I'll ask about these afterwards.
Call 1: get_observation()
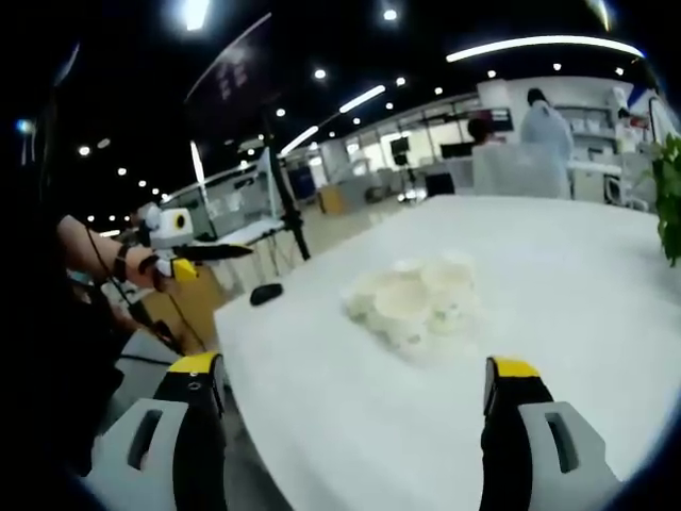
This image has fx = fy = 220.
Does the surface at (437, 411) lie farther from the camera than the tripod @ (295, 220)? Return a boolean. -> false
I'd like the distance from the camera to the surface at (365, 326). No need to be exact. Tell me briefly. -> Looks like 367mm.
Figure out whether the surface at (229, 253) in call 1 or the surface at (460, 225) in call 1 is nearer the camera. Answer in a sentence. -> It's the surface at (229, 253) in call 1.
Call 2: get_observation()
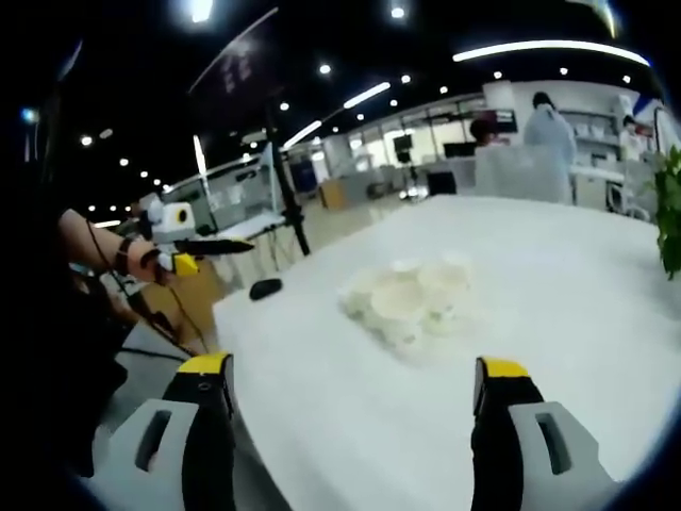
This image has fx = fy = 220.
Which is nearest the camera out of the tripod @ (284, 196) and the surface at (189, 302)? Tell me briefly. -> the tripod @ (284, 196)
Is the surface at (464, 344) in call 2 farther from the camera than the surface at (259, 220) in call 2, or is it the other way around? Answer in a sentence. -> The surface at (259, 220) in call 2, it's more distant.
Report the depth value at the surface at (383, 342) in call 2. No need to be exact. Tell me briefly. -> Maybe 322mm.
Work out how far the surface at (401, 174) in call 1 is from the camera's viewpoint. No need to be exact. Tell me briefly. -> Roughly 5580mm from the viewpoint.
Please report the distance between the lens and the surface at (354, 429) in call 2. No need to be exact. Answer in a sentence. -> The camera is 199mm from the surface at (354, 429) in call 2.
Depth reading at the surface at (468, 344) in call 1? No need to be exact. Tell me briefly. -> Looks like 263mm.
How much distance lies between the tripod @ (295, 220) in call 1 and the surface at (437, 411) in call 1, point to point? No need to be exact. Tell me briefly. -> Around 765mm, point to point.
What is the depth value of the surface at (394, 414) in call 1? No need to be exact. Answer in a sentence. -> The camera is 204mm from the surface at (394, 414) in call 1.
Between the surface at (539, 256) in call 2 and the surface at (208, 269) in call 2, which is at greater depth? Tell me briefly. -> Looks like the surface at (208, 269) in call 2.
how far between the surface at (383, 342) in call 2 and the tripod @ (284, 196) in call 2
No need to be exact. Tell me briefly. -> About 673mm, straight-line.
